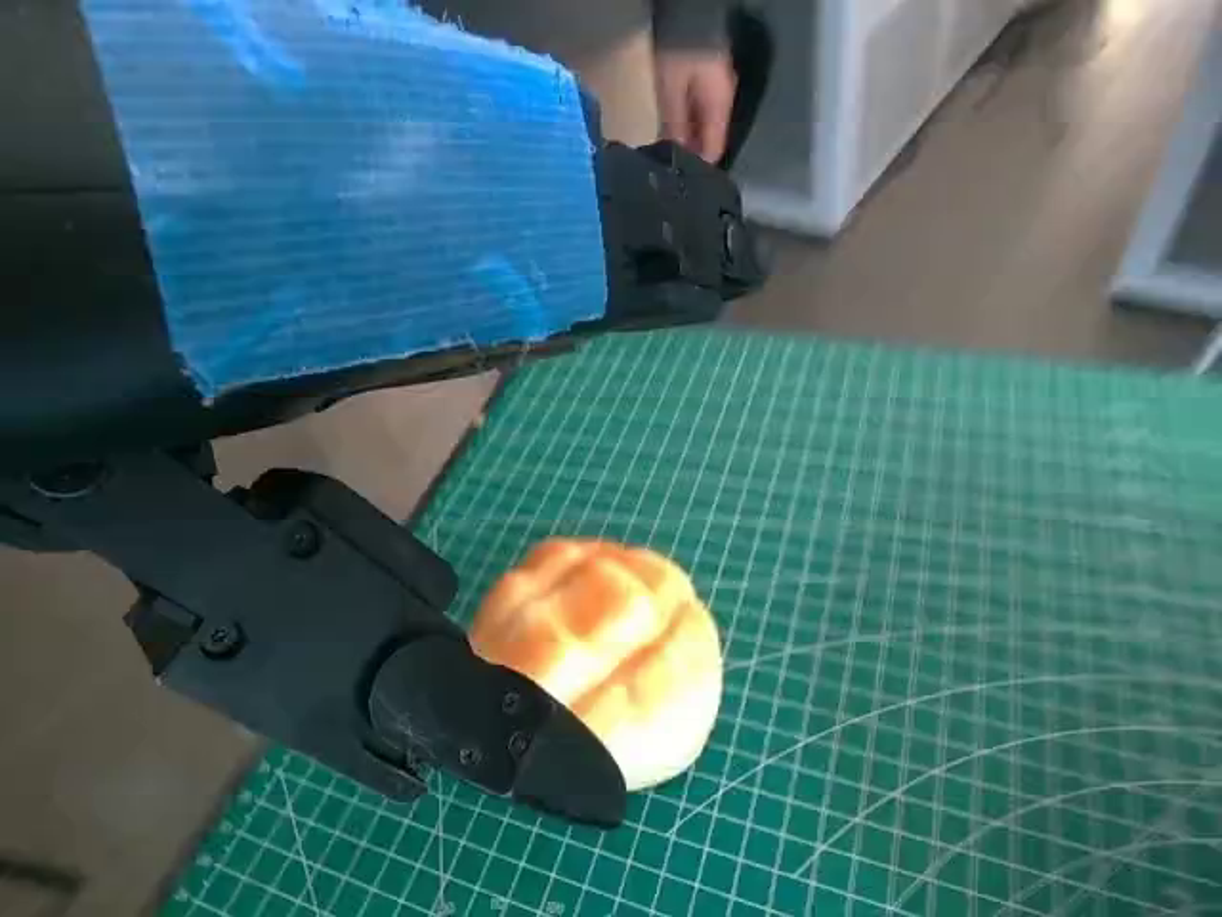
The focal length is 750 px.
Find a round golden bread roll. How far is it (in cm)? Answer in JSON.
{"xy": [600, 621], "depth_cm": 20.8}
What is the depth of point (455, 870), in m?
0.211
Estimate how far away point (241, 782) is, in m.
0.237
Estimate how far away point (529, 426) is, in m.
0.338
